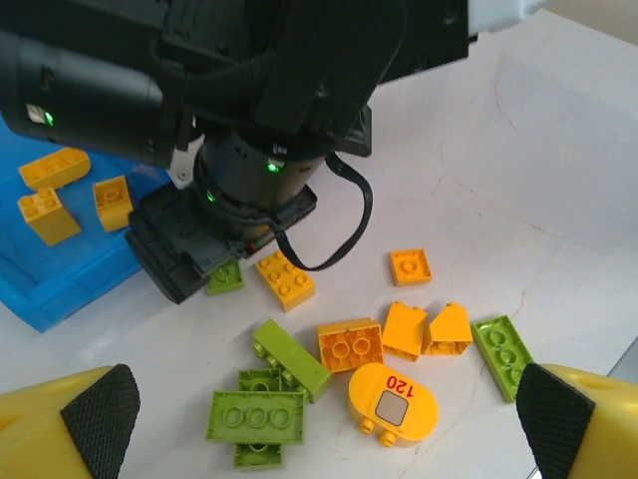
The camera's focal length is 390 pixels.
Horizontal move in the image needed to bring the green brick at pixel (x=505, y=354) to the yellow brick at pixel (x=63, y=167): left.
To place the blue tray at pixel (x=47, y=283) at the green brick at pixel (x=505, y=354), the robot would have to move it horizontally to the right in the image.
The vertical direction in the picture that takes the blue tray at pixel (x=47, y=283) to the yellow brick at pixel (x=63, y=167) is up.
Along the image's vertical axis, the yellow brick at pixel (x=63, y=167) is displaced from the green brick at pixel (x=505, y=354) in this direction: up.
